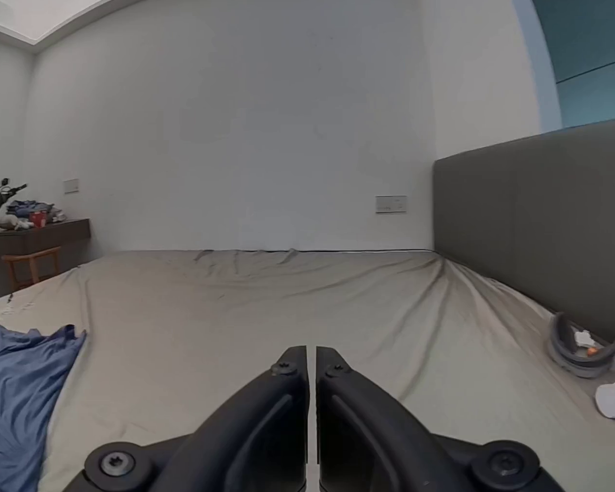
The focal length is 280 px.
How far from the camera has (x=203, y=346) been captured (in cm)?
56.8

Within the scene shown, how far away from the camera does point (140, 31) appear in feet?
4.186

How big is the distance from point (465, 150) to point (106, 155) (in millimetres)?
2110

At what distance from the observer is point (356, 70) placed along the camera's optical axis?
1.315m

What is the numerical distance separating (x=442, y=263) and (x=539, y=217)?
1.883 ft

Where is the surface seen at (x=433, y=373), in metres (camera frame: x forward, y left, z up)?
(0.440, -0.232, -0.238)

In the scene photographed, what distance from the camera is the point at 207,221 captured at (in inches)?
59.40

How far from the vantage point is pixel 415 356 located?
1.657 feet

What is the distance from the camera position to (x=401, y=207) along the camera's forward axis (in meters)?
1.450

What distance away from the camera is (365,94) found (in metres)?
1.341

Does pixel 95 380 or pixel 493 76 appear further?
pixel 493 76

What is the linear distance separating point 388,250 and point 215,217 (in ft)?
3.241

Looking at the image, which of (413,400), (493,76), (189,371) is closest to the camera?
(413,400)

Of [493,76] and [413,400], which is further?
[493,76]

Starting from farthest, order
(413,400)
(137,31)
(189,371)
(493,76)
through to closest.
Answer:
(137,31) > (493,76) > (189,371) > (413,400)

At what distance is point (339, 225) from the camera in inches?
58.50

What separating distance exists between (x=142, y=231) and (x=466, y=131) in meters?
1.886

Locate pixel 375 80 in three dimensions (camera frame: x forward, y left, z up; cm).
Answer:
(132.1, -37.7, 92.1)

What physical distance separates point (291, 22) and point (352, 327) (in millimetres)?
1645

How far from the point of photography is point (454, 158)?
1.099 meters

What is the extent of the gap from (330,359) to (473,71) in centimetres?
131.9

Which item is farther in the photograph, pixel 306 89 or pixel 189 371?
pixel 306 89

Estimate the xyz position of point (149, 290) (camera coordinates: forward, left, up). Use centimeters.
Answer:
(90.2, 57.9, -16.7)
